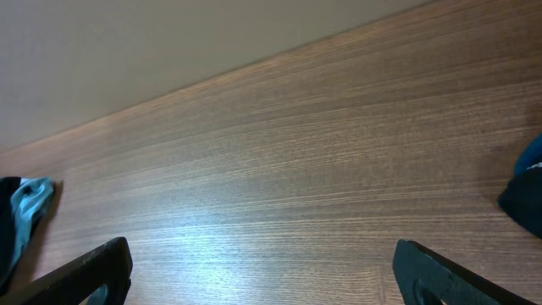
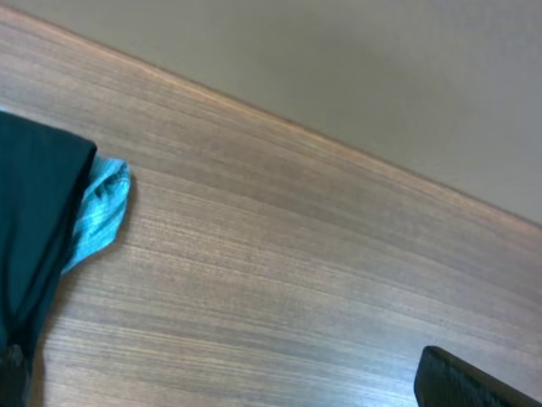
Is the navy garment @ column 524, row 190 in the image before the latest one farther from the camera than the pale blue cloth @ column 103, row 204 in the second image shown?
Nope
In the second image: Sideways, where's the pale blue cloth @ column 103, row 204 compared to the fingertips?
Left: 9.5 cm
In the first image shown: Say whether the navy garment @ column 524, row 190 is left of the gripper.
Nope
